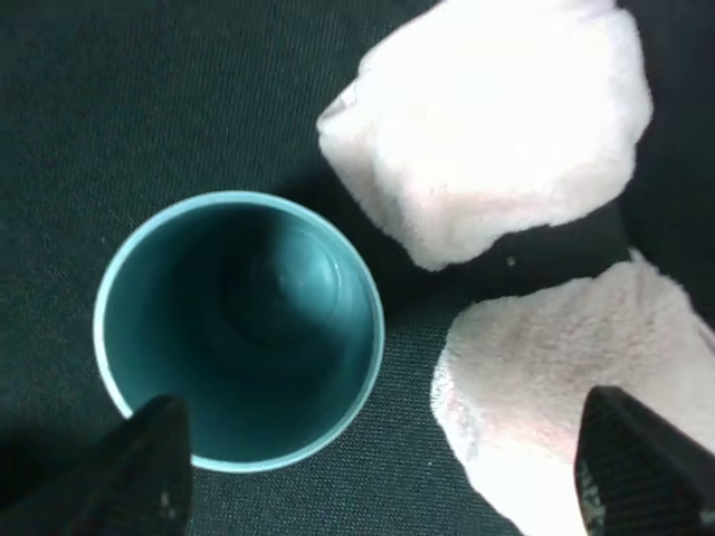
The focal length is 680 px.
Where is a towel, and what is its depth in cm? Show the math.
Pixel: (493, 120)
Edges: (338, 175), (642, 60)
Size in the image = √((642 − 338)² + (175 − 60)²) = 325 px
Physical size ≈ 10.1 cm
Distance from the camera = focal length × physical size / size in the image = 680 × 10.1 / 325 = 21.1 cm
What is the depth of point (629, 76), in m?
0.199
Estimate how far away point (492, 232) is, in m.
0.209
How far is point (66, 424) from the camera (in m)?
0.272
